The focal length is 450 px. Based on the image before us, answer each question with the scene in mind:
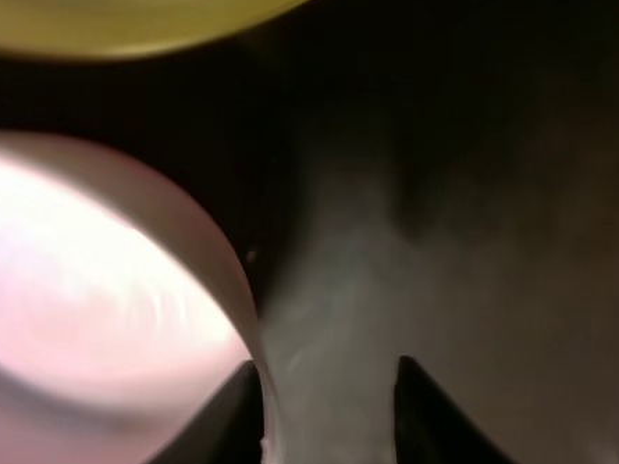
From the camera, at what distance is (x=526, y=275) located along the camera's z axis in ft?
0.416

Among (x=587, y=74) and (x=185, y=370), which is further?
(x=185, y=370)

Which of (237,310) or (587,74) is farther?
(237,310)

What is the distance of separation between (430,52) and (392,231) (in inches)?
1.80

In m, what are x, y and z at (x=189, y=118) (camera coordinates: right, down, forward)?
(-0.029, -0.028, 0.111)

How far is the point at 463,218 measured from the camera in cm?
12.0

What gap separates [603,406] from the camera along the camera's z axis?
14.6 cm

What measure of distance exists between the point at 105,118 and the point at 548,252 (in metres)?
0.122

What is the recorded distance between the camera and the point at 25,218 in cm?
11.7

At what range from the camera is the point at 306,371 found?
0.141m

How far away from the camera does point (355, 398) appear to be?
14.5 cm

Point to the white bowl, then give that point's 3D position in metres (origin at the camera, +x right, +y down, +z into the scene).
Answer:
[47,263], at (-0.070, 0.008, 0.122)

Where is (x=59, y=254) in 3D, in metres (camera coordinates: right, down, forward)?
(-0.066, 0.006, 0.120)

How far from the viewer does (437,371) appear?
0.460ft

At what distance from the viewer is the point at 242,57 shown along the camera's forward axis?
0.345 ft

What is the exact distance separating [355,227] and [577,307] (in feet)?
0.235

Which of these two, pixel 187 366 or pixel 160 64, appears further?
pixel 187 366

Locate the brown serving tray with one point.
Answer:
[547,193]

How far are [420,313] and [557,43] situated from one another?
78mm

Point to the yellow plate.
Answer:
[88, 18]
